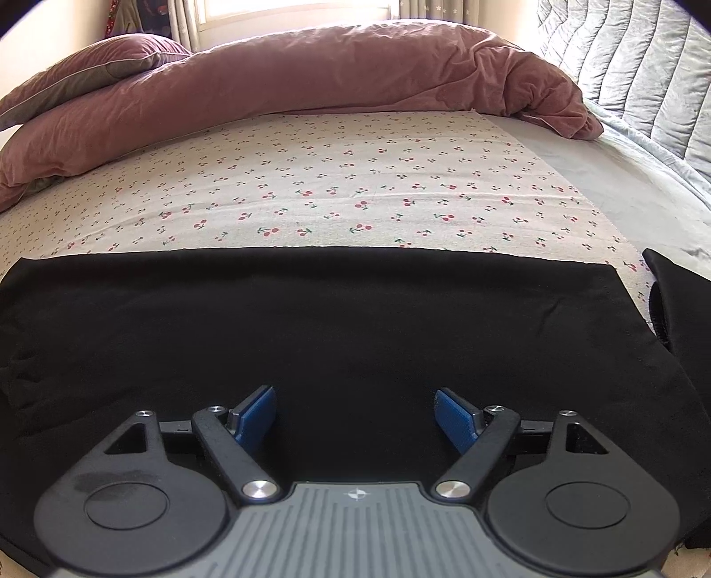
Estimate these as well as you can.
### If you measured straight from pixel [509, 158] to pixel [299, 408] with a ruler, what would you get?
The distance separating pixel [509, 158] and pixel [299, 408] is roughly 438 mm.

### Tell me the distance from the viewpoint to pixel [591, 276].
In camera coordinates, pixel [591, 276] has a depth of 217 mm.

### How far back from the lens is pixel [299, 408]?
Seen from the camera, pixel [299, 408] lies at a depth of 159 mm.

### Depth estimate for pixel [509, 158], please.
Seen from the camera, pixel [509, 158] lies at a depth of 402 mm.

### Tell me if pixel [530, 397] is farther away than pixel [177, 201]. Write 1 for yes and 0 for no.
0

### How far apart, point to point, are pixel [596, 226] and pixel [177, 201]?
Straight-line distance, pixel [596, 226] to pixel [177, 201]: 477 mm.

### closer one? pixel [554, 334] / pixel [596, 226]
Between pixel [554, 334] and pixel [596, 226], the one that comes first in depth is pixel [554, 334].

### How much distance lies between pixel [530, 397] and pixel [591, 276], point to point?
From pixel [530, 397] to pixel [591, 276] it is 137 mm.

